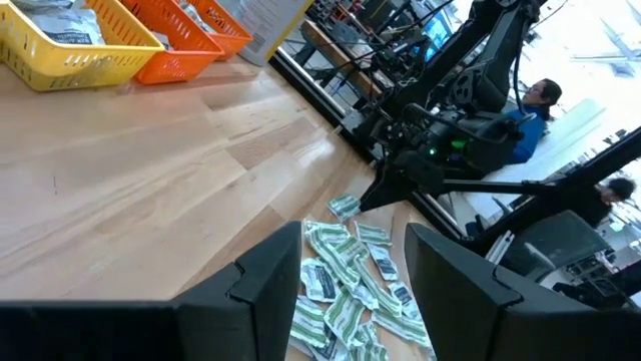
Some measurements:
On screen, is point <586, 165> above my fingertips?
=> Yes.
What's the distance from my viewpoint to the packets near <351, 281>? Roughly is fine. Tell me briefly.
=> Its depth is about 37 cm.
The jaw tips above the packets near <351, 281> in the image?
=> Yes.
